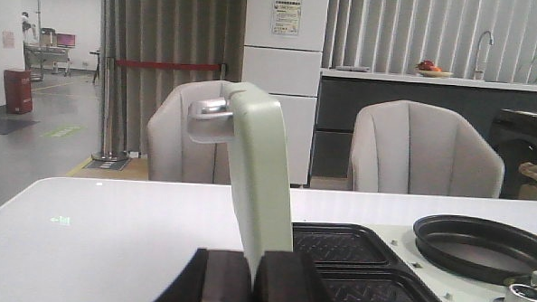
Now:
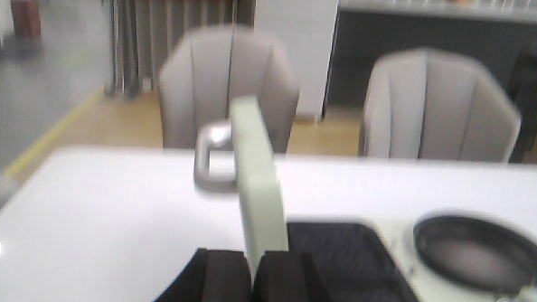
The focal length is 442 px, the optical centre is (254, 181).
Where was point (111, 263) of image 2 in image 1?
[90, 272]
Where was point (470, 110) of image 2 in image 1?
[455, 153]
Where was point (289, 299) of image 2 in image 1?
on the gripper
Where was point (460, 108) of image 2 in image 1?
[445, 151]
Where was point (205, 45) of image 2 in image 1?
[194, 95]
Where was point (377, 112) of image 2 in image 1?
[364, 154]
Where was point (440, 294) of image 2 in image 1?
[449, 284]
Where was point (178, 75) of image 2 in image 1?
[167, 123]
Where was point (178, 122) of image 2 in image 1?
[166, 170]
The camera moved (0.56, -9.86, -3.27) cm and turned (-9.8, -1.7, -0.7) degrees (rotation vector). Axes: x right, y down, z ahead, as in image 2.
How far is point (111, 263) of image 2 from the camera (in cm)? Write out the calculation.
In image 1: (90, 272)
Lens distortion: small
With the camera's turn undone = (90, 272) rotated by (9.8, 1.7, 0.7) degrees = (107, 193)
Shift in y = 193 - 263 = -70 px
Pixels from centre = 193 - 181 = 12 px
Depth = (focal length * move down - pixels from centre * move ahead) / shift = (442 * (-9.86) - 12 * (-3.27)) / (-70) = (-4358.12 - (-39.24)) / (-70) = -4318.88 / (-70) = 61.7 cm
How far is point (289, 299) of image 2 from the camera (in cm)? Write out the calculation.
In image 1: it moves with the camera, so can't triangulate
Depth by eye ≈ 9.1 cm
